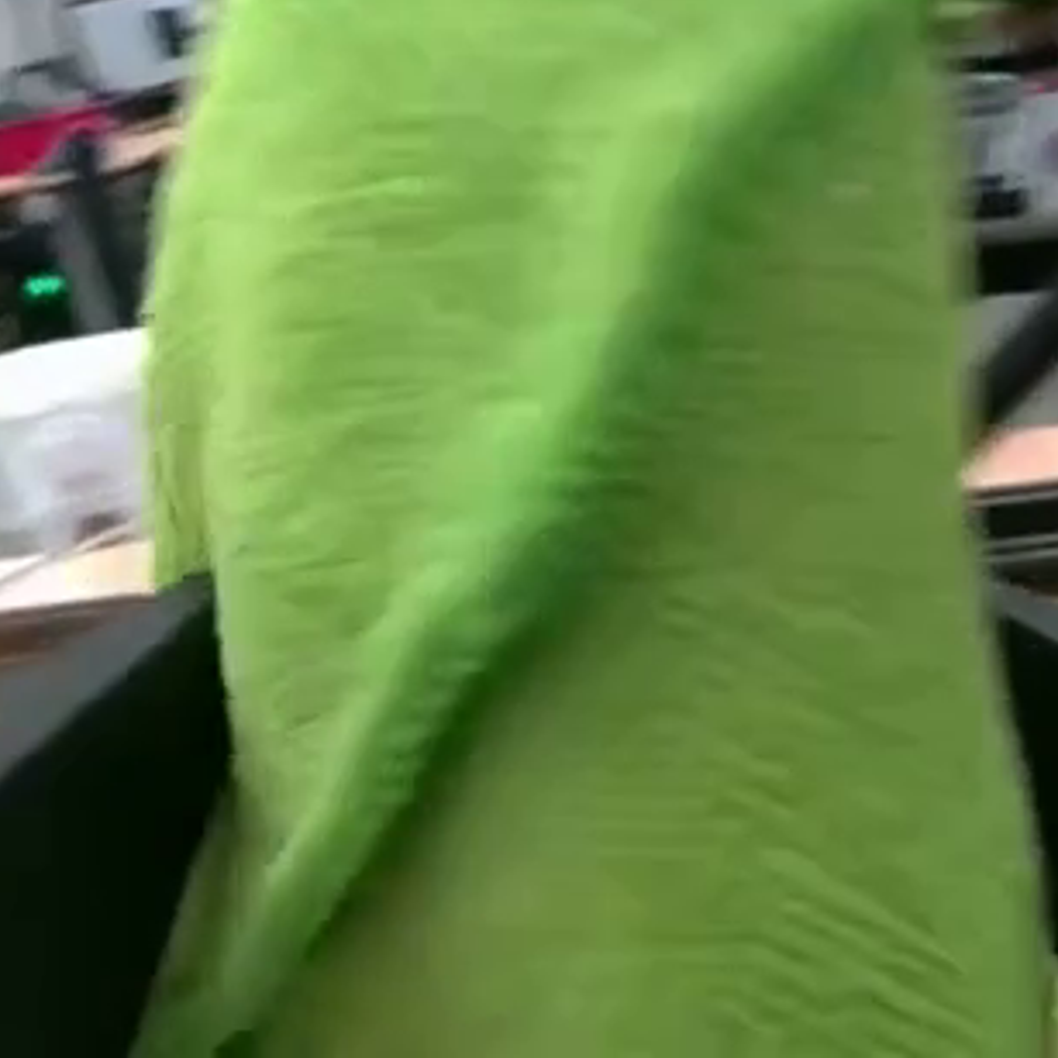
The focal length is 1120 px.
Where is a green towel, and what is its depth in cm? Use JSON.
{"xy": [560, 322], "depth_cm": 7.8}
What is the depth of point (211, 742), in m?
0.098
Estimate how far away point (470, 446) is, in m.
0.080
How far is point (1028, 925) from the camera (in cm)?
7.6
